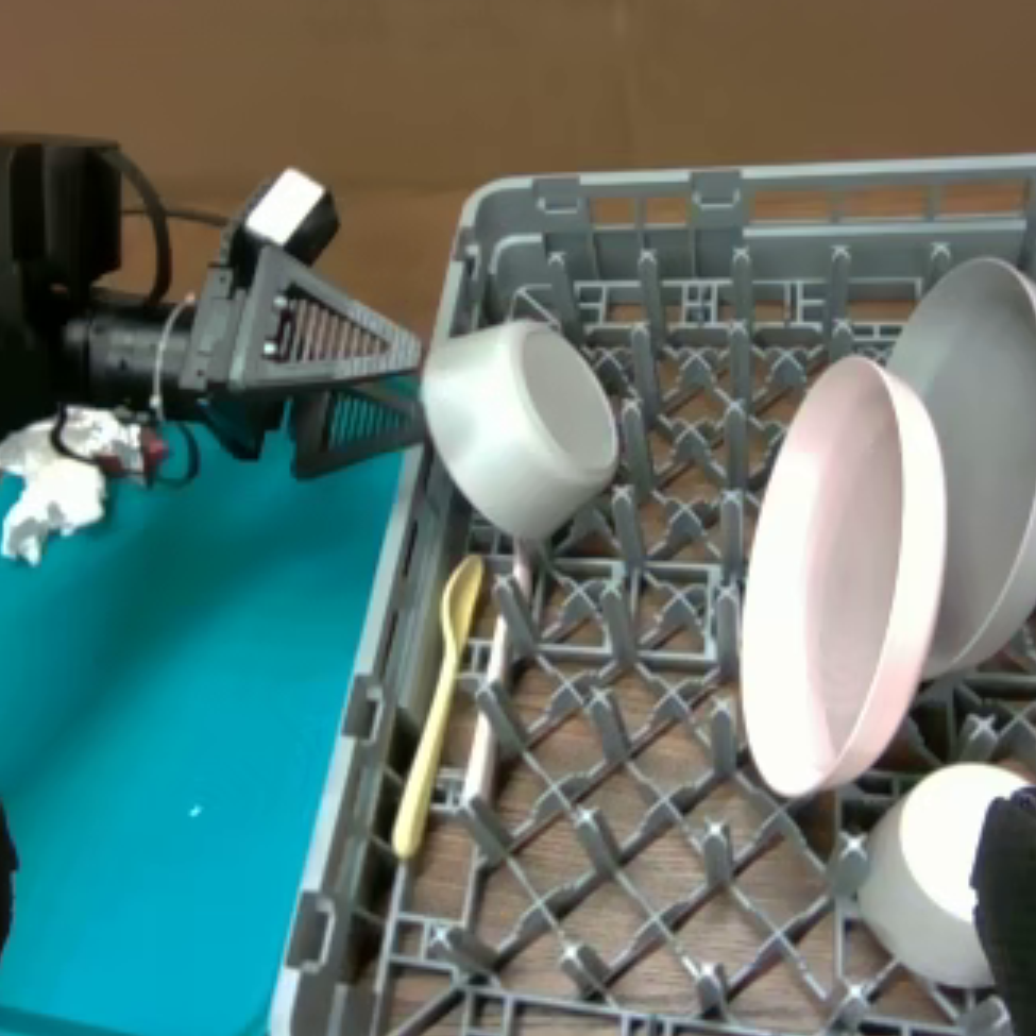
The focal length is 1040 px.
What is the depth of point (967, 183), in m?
0.579
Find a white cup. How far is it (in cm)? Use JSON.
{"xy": [518, 412], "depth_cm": 50.1}
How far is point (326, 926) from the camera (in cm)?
42.6
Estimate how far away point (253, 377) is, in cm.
42.3
